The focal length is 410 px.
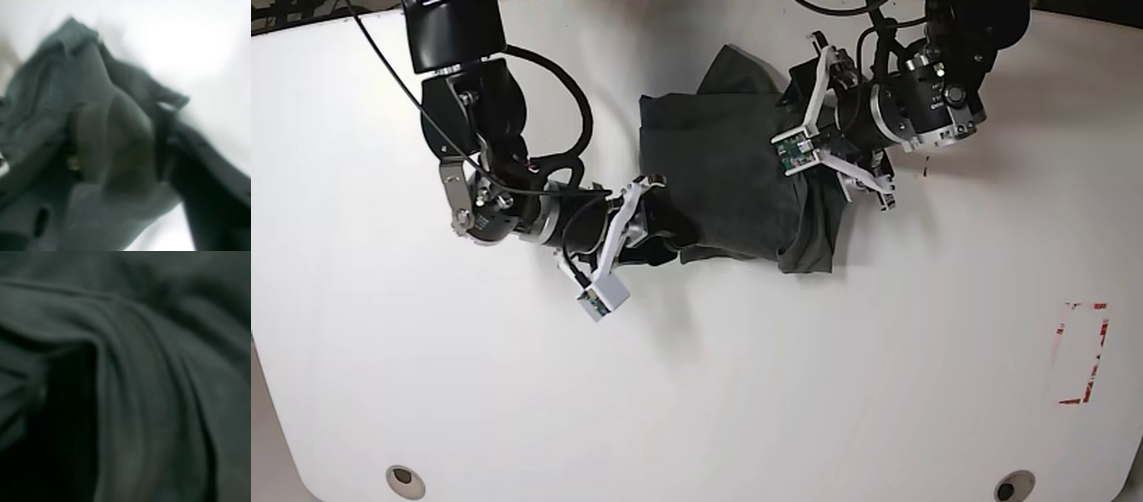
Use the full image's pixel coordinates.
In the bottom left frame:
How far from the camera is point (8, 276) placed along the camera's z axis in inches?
6.83

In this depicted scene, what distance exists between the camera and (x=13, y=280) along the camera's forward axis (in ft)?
0.560

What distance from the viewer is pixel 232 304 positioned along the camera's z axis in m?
0.141

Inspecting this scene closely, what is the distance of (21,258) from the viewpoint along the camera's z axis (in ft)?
0.567

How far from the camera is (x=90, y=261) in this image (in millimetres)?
161

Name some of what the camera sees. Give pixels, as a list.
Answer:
- T-shirt (152, 342)

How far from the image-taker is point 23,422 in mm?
87

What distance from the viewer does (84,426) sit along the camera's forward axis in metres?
0.103
